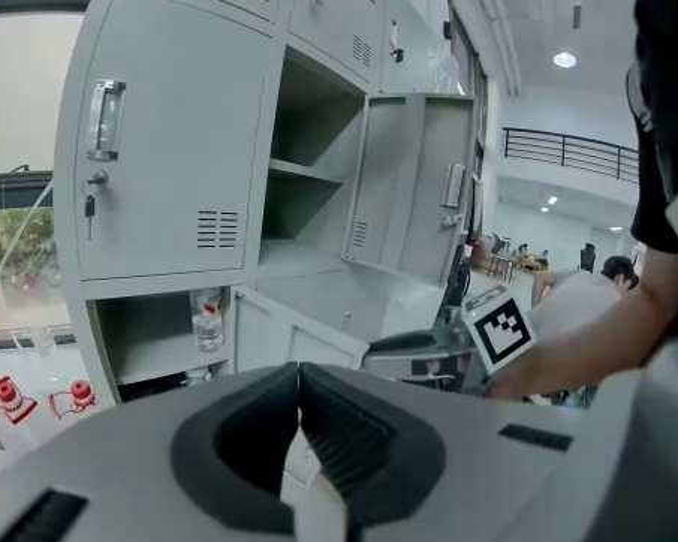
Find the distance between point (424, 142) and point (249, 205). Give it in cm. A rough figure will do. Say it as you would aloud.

forty centimetres

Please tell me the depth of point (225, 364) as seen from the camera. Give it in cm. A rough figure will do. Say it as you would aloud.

forty-nine centimetres

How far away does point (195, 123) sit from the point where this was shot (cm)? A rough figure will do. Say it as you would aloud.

twenty-four centimetres

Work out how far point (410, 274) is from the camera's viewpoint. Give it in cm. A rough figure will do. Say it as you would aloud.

fifty-three centimetres

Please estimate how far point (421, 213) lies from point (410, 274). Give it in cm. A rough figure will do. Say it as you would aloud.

fourteen centimetres

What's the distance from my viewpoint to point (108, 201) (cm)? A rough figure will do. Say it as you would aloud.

nineteen centimetres

